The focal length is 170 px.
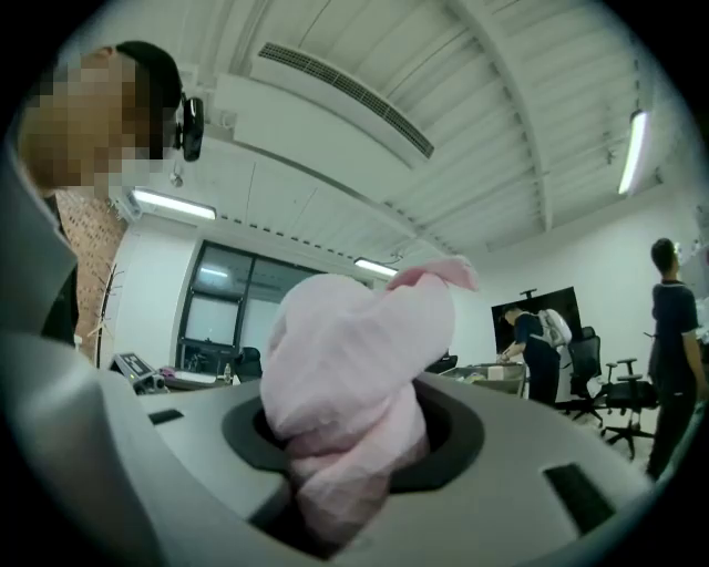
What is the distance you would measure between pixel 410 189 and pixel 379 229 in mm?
903

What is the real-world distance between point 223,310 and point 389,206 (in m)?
3.14

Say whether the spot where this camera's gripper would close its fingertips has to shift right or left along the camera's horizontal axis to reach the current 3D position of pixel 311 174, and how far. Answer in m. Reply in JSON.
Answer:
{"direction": "left", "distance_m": 0.400}

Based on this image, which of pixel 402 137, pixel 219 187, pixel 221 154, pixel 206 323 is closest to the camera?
pixel 402 137

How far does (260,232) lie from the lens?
2680mm

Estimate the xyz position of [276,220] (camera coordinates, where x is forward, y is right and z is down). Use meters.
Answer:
(2.443, -1.202, -0.979)

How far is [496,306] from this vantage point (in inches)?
79.26

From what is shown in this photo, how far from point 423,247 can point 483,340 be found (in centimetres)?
209.0

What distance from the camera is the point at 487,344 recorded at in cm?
241.4

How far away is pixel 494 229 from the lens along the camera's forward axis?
7.657ft

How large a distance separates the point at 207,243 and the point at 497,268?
5.40 metres

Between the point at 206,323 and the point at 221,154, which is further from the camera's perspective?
the point at 206,323

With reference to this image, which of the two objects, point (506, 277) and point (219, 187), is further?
point (506, 277)

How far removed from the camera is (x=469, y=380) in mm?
662

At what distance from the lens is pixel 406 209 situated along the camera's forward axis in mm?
2168

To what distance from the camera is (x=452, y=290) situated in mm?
3178

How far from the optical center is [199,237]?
2390 millimetres

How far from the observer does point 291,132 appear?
0.95m

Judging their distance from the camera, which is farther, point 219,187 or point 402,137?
point 219,187

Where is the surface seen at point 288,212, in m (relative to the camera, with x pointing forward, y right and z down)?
(2.263, -0.929, -1.033)

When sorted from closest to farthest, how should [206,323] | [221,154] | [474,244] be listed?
[221,154]
[206,323]
[474,244]

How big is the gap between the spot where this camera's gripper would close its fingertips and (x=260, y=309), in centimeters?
323.2

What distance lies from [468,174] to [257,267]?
3629 mm

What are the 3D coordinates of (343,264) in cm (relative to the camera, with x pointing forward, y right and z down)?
(355.9, -17.2, -39.2)

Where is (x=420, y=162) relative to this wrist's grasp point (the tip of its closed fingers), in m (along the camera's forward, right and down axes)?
(1.081, 0.590, -1.078)

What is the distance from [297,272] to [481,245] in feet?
12.55

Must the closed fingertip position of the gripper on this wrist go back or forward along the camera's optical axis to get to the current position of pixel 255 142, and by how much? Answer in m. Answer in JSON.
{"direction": "forward", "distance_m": 0.880}
